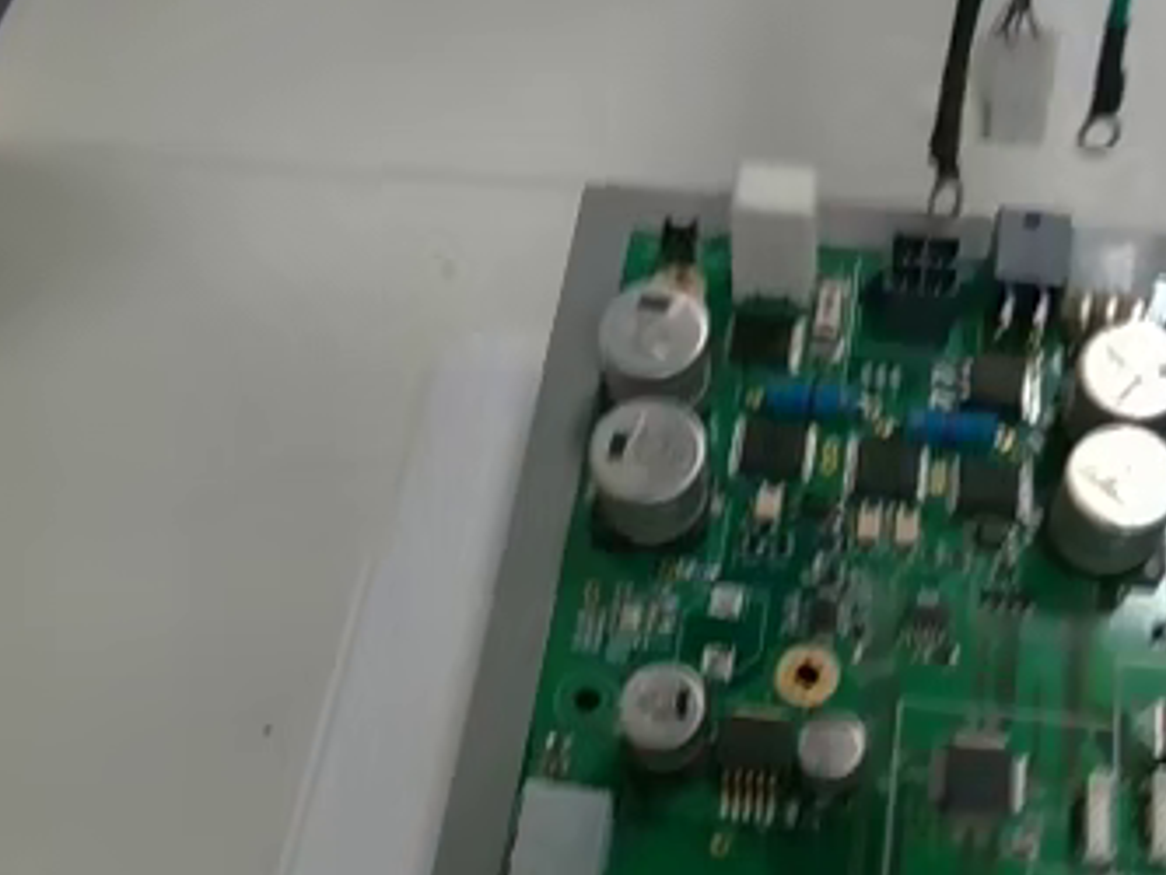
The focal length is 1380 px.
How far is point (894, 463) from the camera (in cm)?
22.8
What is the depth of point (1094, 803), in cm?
20.1
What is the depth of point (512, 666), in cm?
21.5
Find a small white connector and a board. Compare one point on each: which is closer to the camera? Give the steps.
Small white connector: at (775, 225), depth ≈ 22.6 cm
Board: at (1045, 831), depth ≈ 20.3 cm
Compare the depths: 20.3 < 22.6
Answer: board
